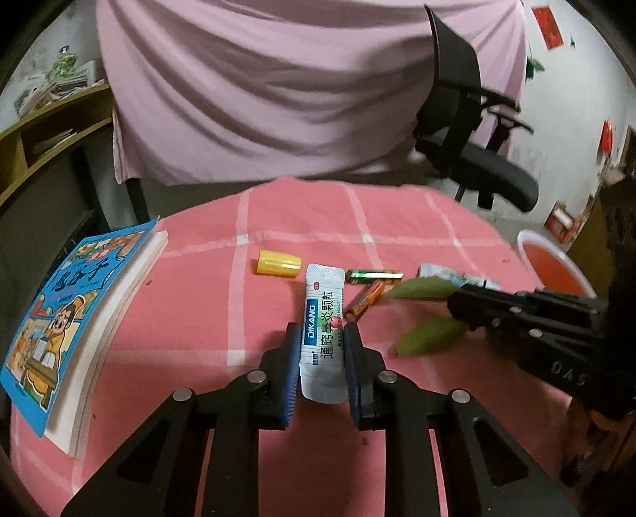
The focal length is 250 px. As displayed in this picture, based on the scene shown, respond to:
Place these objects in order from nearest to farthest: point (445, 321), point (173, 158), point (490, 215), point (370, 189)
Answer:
1. point (445, 321)
2. point (370, 189)
3. point (173, 158)
4. point (490, 215)

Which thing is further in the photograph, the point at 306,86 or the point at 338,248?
the point at 306,86

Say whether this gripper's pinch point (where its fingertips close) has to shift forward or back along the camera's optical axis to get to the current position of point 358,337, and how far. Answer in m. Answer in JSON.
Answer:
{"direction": "back", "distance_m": 0.026}

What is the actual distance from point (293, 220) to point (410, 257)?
10.4 centimetres

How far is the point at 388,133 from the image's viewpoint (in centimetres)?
83.7

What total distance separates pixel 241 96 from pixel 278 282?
2.598 ft

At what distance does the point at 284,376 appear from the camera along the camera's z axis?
0.260 feet

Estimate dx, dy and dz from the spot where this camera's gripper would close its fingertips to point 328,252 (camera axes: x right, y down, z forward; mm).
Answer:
(7, -47, 54)

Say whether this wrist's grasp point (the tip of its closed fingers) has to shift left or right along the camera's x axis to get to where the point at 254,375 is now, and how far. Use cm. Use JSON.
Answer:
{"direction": "left", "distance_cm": 2.2}

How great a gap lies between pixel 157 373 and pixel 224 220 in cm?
13.9

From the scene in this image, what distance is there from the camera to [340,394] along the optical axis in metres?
0.099

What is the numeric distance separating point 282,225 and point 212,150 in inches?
29.29

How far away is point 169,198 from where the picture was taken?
2.893 ft

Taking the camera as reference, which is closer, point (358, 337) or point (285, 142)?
point (358, 337)

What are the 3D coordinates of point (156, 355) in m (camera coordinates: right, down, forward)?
(-0.091, 0.049, 0.108)

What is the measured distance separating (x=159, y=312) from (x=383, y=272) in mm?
154

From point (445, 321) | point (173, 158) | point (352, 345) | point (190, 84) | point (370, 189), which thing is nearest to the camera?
point (352, 345)

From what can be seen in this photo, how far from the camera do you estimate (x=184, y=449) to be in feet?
0.147

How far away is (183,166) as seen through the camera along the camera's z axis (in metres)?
0.713

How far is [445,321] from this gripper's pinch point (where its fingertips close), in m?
0.080

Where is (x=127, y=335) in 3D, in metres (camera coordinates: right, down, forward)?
(-0.120, 0.042, 0.113)

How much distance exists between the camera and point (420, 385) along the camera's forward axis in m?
0.111

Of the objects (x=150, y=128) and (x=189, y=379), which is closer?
(x=189, y=379)

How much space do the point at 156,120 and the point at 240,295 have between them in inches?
32.99

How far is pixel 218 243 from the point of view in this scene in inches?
7.13

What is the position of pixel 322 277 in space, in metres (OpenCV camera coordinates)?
(0.002, 0.005, 0.143)

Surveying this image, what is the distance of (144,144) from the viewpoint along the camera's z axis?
1.970ft
